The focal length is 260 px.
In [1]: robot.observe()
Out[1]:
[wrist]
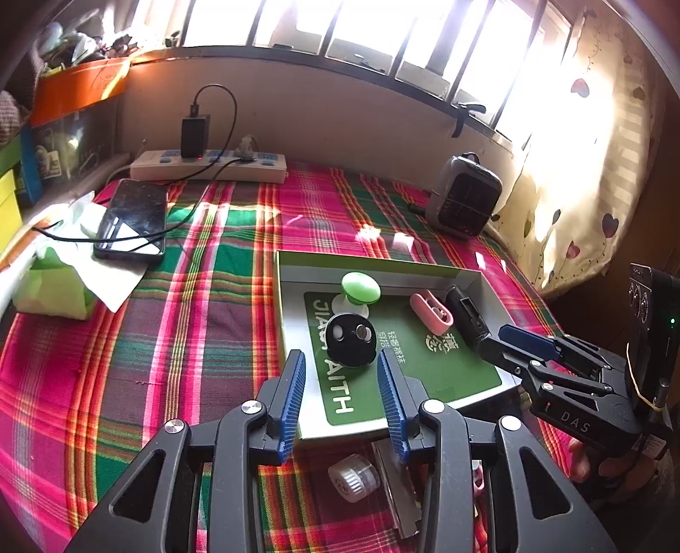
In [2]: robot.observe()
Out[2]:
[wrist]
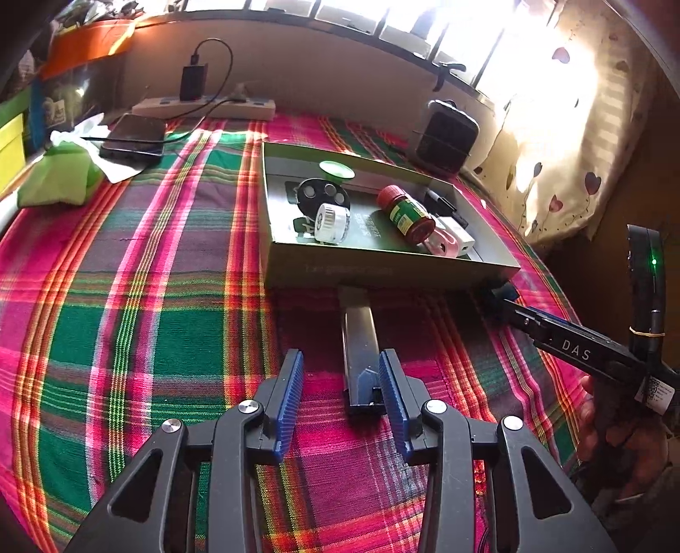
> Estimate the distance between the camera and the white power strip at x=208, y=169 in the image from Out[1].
32.3 cm
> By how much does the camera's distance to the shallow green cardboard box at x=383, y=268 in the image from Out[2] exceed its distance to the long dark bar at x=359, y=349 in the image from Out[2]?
2.4 cm
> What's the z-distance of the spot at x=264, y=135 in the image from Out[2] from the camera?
30.7 cm
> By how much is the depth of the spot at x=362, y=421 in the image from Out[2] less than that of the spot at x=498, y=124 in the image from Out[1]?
34.4 cm
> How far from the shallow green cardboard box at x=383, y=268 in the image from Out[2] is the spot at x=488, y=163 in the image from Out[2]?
64.1 cm
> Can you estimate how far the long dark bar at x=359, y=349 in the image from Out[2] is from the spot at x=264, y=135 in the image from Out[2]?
31.7 cm
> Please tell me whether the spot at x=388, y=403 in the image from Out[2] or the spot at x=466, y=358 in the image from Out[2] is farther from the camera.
The spot at x=466, y=358 in the image from Out[2]
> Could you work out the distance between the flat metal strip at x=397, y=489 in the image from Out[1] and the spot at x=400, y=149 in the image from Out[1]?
56.6 cm
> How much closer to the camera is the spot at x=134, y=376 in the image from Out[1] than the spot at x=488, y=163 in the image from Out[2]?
43.2 cm
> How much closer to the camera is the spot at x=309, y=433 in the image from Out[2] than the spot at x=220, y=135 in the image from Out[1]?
29.1 cm
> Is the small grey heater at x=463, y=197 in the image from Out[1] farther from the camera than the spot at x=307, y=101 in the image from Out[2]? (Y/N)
N
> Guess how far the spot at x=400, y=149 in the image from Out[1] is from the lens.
49.1 cm
